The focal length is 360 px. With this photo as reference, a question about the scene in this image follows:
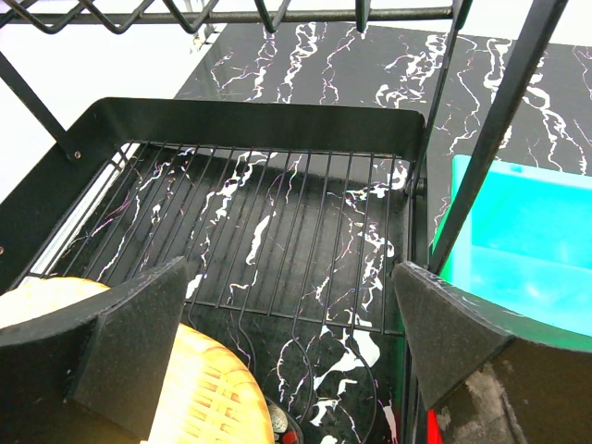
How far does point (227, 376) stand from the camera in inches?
6.77

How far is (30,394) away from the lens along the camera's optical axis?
6.3cm

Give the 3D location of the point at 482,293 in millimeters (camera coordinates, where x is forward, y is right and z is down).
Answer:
(246, 127, 47)

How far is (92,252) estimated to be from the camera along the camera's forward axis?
28.1 cm

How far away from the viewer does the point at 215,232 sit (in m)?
0.29

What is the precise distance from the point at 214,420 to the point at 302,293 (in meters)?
0.11

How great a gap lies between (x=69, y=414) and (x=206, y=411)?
0.10m

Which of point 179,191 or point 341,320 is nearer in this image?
point 341,320

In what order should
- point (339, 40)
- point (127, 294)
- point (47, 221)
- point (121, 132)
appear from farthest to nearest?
point (339, 40) > point (121, 132) > point (47, 221) > point (127, 294)

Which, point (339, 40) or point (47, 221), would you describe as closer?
point (47, 221)

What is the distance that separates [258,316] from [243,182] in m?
0.12

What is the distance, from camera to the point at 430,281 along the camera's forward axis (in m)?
0.12

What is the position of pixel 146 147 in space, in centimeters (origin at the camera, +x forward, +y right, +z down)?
(34.5, -14.5, -7.5)

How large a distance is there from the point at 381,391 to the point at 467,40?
0.43 m

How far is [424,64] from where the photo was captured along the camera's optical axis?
1.354 feet

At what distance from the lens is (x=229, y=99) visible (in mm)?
386

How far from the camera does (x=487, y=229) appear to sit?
250mm

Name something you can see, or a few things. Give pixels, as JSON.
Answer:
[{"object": "black wire rack", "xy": [278, 232]}]
